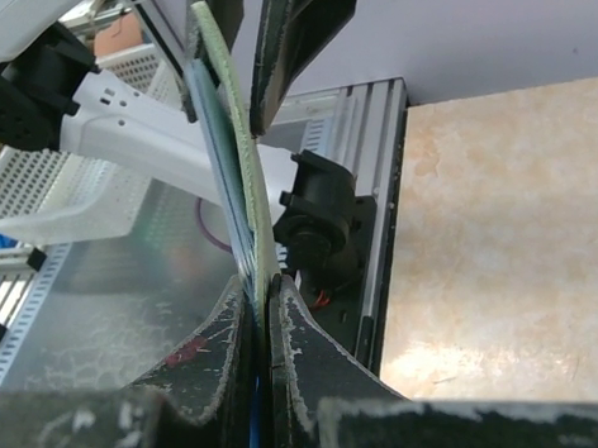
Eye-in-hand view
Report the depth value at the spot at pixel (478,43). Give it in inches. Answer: 27 inches.
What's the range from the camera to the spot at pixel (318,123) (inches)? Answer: 30 inches.
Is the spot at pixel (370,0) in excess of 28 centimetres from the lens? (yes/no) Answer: Yes.
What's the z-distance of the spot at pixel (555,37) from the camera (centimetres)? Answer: 66 centimetres.
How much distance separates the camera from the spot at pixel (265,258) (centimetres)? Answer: 13 centimetres.
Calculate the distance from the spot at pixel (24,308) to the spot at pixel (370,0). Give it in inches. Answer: 24 inches.
